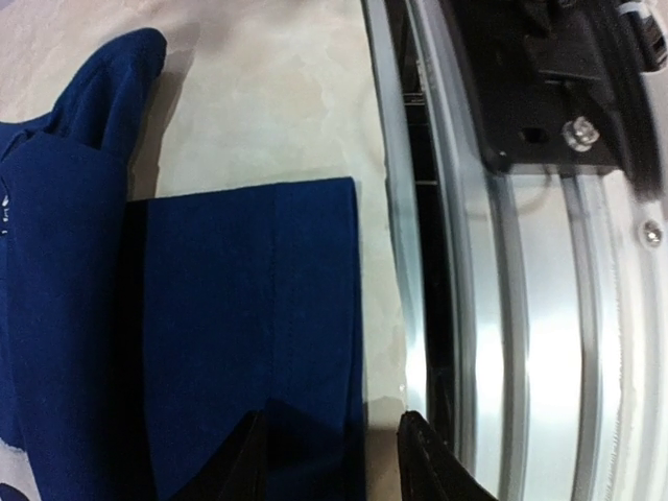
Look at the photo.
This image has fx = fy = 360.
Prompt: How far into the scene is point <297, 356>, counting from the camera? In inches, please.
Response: 4.0 in

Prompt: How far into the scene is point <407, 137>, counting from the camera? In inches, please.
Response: 4.4 in

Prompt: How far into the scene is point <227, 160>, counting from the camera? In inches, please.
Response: 4.6 in

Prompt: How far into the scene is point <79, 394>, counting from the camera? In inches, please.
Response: 3.3 in

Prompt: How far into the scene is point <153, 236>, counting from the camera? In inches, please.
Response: 4.4 in

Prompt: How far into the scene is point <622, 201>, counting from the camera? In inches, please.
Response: 3.9 in

